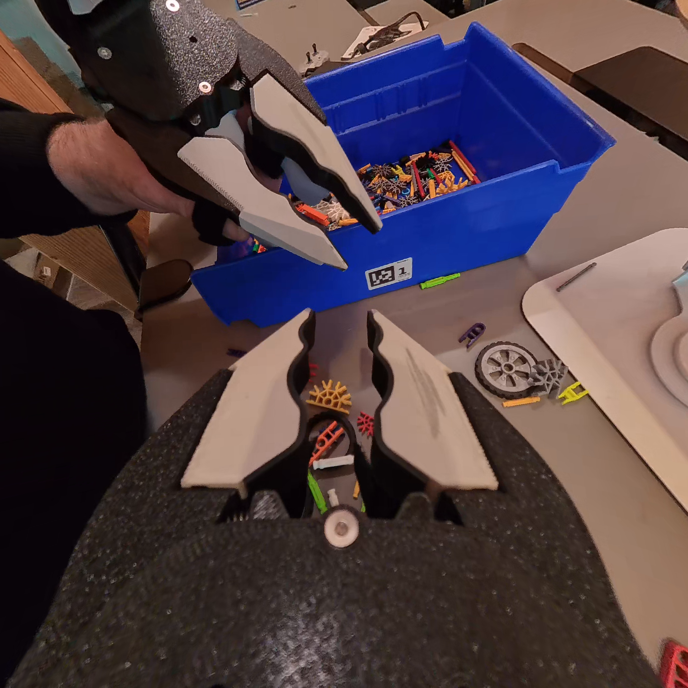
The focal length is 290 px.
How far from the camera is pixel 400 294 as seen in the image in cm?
27.7

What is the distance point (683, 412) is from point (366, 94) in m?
0.379

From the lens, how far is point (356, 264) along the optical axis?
0.227m

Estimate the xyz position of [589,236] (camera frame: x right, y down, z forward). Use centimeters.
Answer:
(22.5, -9.8, 26.4)

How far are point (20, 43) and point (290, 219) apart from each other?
14.227 feet

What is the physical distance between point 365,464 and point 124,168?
256 millimetres

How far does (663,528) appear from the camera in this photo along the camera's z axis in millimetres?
170

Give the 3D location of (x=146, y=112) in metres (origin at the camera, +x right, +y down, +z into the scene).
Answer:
(-0.094, -0.110, 0.137)

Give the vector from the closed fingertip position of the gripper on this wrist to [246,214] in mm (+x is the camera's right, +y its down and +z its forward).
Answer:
(-51, -52, -3)

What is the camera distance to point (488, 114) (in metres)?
0.277

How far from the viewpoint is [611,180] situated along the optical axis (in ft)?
0.942

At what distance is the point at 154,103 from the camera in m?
0.138

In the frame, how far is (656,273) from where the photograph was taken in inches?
9.19

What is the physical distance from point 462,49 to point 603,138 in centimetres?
19.8

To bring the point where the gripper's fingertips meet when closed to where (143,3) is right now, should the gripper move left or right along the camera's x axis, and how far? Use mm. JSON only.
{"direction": "left", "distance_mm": 97}

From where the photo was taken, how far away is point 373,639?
0.040 metres

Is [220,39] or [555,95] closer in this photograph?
[220,39]

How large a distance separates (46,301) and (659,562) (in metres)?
0.454

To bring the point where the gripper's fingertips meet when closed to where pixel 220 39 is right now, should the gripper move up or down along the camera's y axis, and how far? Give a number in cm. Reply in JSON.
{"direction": "up", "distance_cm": 14.2}

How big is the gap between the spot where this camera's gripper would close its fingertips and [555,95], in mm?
224

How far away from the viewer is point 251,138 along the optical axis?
0.176 meters

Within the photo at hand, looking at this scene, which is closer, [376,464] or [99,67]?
[376,464]

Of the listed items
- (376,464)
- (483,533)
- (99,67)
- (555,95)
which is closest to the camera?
(483,533)

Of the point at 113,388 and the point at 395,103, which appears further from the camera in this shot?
the point at 395,103

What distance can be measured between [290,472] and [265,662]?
3.4 cm

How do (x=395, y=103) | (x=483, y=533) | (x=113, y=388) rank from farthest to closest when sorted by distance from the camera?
(x=395, y=103) > (x=113, y=388) > (x=483, y=533)

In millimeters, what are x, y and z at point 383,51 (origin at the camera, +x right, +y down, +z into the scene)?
(69, -518, 511)
